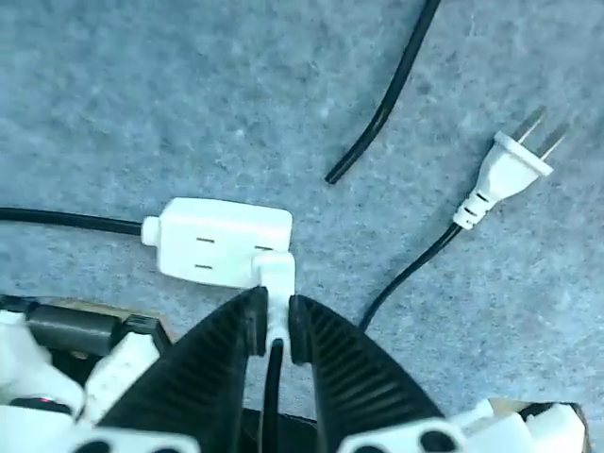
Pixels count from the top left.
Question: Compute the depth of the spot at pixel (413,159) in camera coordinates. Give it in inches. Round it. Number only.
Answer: 7

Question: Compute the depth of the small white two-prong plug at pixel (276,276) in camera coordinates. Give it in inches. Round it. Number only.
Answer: 6

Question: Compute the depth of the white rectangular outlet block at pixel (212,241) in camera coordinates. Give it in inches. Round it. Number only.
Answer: 6

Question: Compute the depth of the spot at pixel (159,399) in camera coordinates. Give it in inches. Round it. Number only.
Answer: 3

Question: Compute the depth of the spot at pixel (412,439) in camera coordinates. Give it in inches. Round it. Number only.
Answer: 3

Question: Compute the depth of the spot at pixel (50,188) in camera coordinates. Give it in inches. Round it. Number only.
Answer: 7

